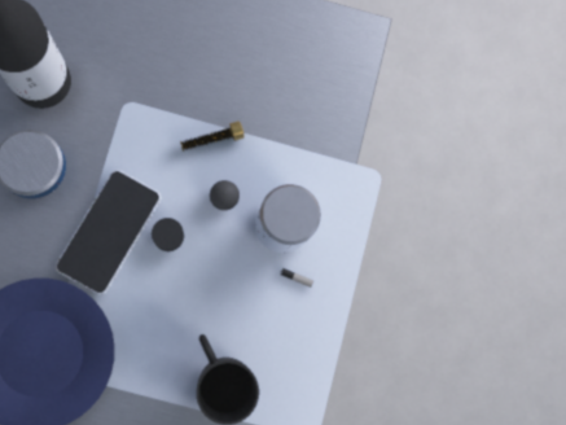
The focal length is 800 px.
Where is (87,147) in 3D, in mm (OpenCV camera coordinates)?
(-258, -86, 1056)

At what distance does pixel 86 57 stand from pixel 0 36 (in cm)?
23.5

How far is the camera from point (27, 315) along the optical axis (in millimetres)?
1014

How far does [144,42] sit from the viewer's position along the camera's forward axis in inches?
42.67

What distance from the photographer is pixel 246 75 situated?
1.09 metres

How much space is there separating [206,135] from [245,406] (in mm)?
351

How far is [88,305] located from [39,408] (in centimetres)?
13.9

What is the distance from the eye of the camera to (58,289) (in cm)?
101.3

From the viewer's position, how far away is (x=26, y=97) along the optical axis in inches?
39.84

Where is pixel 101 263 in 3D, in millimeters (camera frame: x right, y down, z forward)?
(-232, 66, 1028)

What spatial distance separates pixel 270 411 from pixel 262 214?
0.864 ft

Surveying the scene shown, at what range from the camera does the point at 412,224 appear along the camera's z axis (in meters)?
1.92

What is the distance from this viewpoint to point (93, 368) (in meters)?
1.01

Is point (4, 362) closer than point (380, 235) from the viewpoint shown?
Yes

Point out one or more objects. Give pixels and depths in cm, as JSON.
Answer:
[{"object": "bolt", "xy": [215, 136], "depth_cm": 105.4}, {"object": "can", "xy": [288, 218], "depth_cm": 95.5}, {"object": "phone", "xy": [108, 232], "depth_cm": 103.4}, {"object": "ball", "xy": [224, 195], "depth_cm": 102.3}]

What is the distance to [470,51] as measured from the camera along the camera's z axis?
6.549 feet
